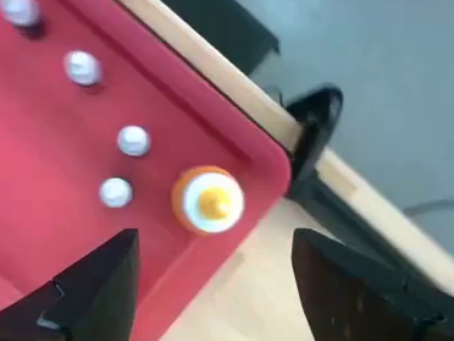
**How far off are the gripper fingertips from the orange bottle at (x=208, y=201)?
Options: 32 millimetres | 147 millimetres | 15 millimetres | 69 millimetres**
69 millimetres

